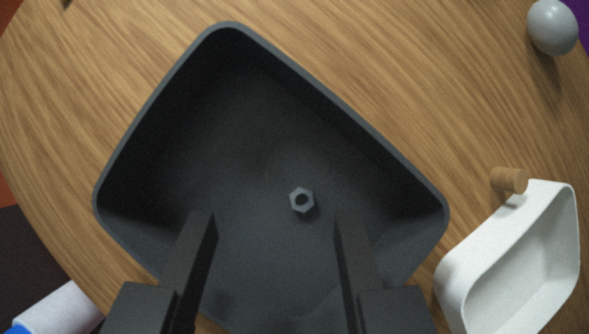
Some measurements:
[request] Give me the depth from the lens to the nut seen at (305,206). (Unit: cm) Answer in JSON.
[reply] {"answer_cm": 19.4}
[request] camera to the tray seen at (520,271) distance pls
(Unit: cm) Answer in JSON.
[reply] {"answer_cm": 21.9}
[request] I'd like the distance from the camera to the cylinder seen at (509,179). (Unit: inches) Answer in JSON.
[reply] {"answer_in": 7.2}
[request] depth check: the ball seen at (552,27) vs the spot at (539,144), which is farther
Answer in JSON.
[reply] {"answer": "spot at (539,144)"}
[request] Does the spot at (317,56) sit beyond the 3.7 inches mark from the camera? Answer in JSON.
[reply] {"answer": true}
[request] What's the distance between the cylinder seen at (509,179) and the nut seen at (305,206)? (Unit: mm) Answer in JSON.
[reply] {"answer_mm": 180}
